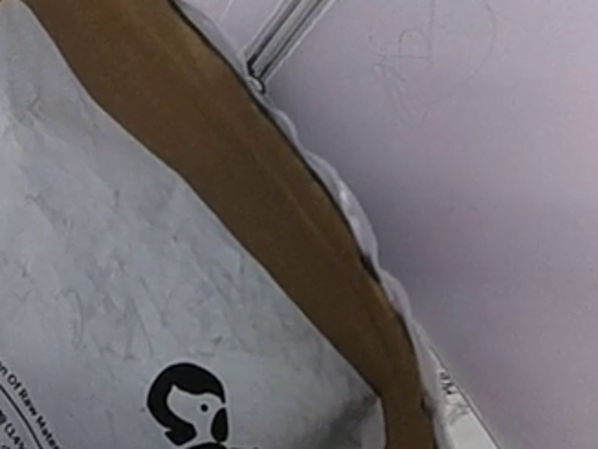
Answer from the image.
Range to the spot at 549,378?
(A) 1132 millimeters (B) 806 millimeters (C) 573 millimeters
(C) 573 millimeters
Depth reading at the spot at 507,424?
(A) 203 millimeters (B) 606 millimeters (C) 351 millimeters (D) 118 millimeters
(B) 606 millimeters
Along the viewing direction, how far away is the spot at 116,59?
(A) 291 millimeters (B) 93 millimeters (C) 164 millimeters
(B) 93 millimeters
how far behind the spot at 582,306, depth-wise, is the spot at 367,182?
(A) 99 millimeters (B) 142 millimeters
(B) 142 millimeters
